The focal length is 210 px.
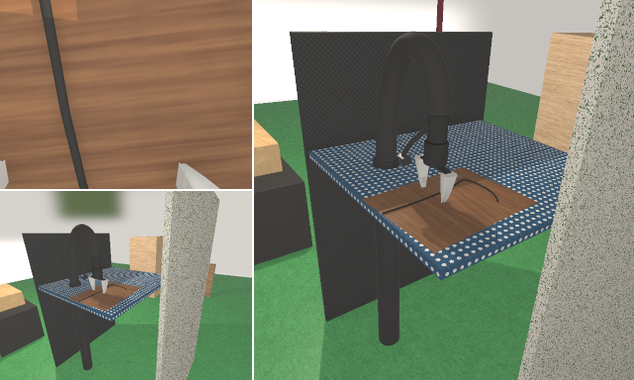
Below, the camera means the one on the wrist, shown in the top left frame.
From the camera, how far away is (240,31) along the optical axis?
0.11 m

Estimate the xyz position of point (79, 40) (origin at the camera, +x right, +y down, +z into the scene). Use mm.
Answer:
(-23, -27, 107)

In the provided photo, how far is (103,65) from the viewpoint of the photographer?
111 millimetres

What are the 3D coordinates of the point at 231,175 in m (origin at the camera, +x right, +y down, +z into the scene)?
(0.065, 0.050, 0.137)

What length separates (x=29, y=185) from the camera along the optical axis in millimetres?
131

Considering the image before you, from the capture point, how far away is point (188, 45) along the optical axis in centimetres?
11.1

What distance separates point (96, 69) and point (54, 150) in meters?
0.06

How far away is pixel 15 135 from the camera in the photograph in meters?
0.12

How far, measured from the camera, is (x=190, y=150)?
13.0cm

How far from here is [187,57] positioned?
0.11 meters

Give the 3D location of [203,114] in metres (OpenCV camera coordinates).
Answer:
(0.043, 0.011, 0.124)

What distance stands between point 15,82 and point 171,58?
3.31 inches

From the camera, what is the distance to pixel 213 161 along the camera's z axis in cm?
13.4

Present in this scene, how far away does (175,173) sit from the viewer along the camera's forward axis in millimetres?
135

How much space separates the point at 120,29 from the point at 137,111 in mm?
45
